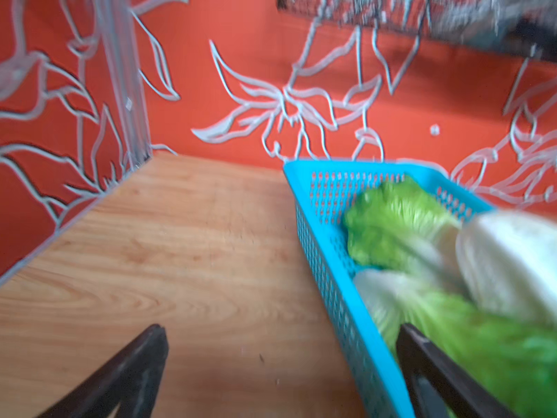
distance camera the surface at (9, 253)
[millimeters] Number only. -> 283
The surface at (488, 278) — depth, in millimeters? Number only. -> 190
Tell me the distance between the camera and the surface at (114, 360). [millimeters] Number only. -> 74
